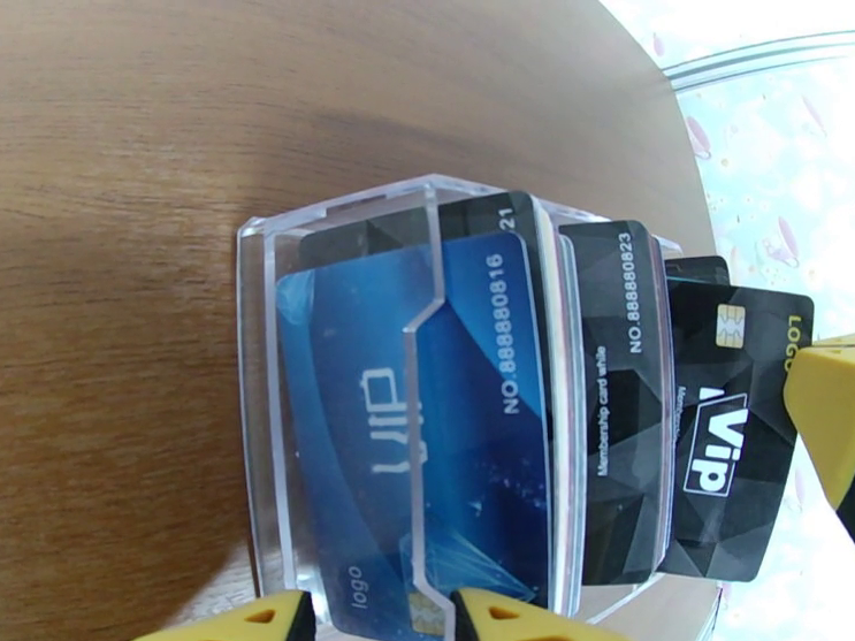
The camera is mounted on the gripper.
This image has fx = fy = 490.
### Should an alarm that triggers when the black credit card located at (737,336) is right of the gripper in the camera view stay silent?
1: no
2: yes
1: no

### Which way, left or right, should the view swing so the shot moves off the blue card located at (346,312) and onto the black credit card located at (737,336)?
1: left
2: right
2: right

